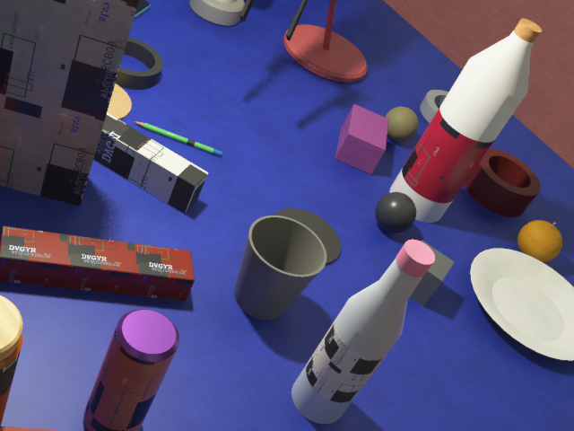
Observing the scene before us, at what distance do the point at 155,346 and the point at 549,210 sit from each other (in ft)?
2.876

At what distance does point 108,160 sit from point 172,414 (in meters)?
0.352

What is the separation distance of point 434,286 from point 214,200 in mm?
299

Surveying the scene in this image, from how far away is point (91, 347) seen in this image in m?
0.768

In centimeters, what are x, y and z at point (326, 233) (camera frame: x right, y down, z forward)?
(5.3, 2.4, 103.0)

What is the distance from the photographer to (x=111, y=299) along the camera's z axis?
82.1 centimetres

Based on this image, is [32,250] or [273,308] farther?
[273,308]

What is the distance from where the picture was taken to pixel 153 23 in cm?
126.2

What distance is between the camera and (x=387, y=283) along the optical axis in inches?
27.66

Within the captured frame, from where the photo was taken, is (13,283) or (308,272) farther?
(308,272)

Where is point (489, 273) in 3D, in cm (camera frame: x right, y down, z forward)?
(28.3, 8.1, 109.3)

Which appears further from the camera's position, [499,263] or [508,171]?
[508,171]

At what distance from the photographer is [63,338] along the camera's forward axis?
0.764 m

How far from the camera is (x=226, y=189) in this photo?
1.024 m

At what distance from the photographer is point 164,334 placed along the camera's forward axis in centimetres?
64.0

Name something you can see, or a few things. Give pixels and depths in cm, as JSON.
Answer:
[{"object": "bottle", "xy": [360, 338], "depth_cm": 72.3}, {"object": "plate", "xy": [526, 300], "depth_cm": 109.1}]

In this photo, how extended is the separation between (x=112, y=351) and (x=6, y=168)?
0.325 m

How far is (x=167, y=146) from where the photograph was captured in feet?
3.423
